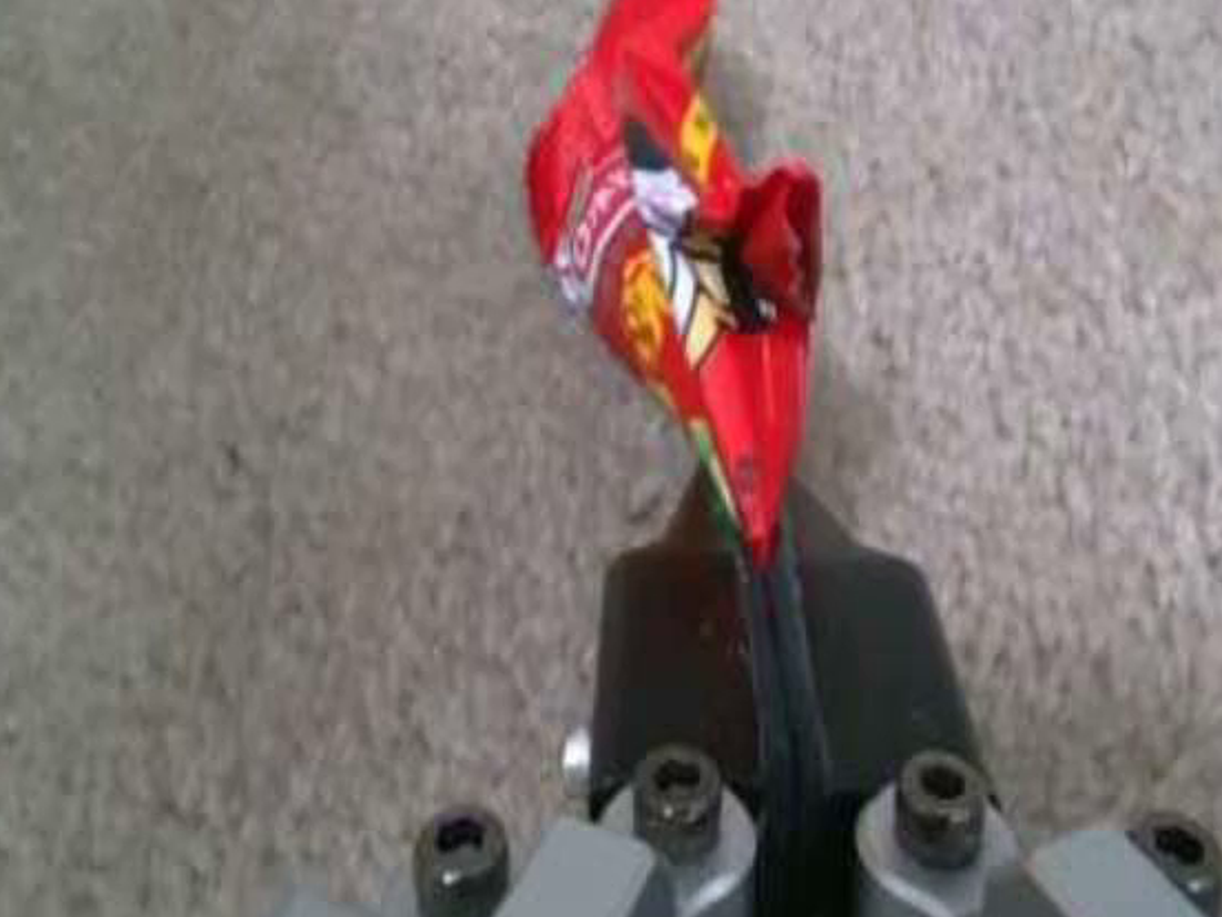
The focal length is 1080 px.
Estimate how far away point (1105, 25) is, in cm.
16.2
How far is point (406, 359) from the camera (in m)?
0.140
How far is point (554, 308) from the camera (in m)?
0.143
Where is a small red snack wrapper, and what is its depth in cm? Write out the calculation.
Position in the image: (687, 253)
Endpoints: (564, 293), (813, 179)
Size in pixels = sqrt((813 - 564)^2 + (293 - 179)^2) = 274 px
True size ≈ 3.4 cm
Depth = focal length * true size / size in pixels = 1080 * 3.4 / 274 = 13.4 cm
